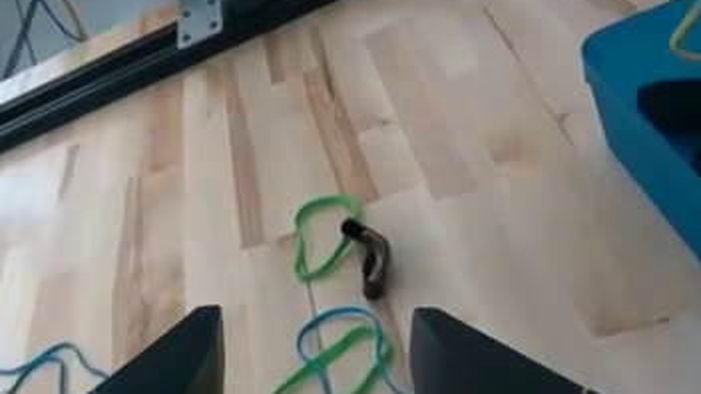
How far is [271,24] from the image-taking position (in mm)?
639

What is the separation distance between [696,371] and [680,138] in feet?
0.466

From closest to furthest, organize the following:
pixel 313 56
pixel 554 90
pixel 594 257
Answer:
pixel 594 257
pixel 554 90
pixel 313 56

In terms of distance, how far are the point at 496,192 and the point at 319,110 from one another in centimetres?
17.6

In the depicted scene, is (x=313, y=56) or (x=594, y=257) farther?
(x=313, y=56)

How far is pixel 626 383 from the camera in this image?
0.992 ft

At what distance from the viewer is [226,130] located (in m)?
0.545

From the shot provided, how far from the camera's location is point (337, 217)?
0.431m

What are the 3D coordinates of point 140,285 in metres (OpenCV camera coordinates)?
(-0.151, 0.064, 0.446)

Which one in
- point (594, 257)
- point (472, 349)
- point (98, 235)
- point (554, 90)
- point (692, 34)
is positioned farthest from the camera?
point (98, 235)

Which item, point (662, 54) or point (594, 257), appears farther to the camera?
point (662, 54)

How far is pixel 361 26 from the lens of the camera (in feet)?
1.923

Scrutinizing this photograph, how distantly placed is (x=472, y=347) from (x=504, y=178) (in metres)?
0.330

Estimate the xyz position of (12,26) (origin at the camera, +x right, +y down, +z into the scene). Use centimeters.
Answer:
(-197.7, -100.3, 356.8)

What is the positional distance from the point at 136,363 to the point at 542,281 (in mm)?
301

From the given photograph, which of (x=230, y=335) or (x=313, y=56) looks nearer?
(x=230, y=335)

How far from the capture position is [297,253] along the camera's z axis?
419 mm

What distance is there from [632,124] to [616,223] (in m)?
0.055

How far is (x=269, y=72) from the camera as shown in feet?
1.919

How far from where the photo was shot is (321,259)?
410mm

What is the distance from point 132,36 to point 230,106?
0.238 m

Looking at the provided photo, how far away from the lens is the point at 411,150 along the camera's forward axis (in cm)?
45.4

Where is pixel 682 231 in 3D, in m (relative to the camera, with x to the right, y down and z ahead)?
(0.160, 0.018, 0.338)
